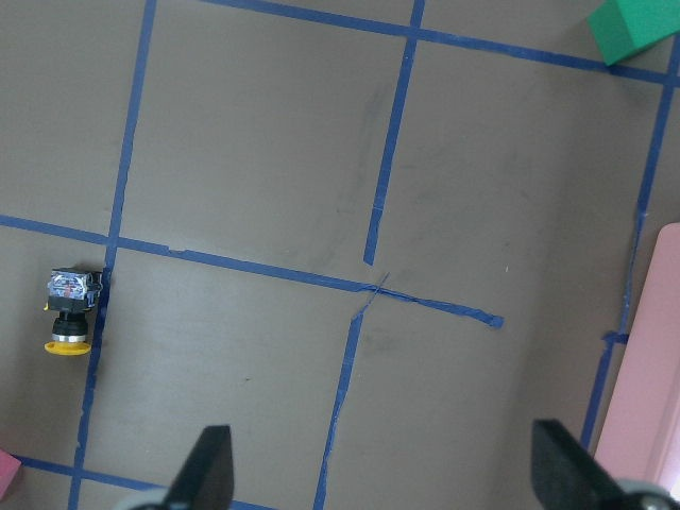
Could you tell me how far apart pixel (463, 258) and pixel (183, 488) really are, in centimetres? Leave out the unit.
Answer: 38.3
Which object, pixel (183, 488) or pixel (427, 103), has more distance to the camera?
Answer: pixel (427, 103)
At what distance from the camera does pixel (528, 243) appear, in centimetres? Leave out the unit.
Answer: 45.7
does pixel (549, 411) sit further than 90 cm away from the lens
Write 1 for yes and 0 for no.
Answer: 0
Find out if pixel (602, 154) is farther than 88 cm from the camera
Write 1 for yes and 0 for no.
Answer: 0
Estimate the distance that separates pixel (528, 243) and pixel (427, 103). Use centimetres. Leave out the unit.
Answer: 15.9
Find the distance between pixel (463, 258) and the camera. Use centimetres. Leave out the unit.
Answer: 46.0
